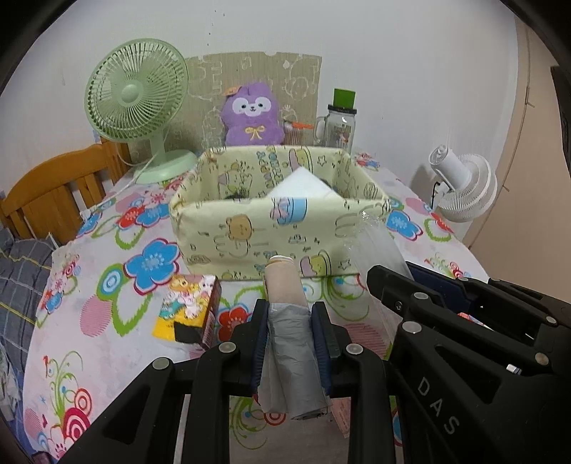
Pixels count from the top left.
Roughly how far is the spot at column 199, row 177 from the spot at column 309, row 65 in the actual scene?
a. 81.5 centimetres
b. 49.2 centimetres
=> b
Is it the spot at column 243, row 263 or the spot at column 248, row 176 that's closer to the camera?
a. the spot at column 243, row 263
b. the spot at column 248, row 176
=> a
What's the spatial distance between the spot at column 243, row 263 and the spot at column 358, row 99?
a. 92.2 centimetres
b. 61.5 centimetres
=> b
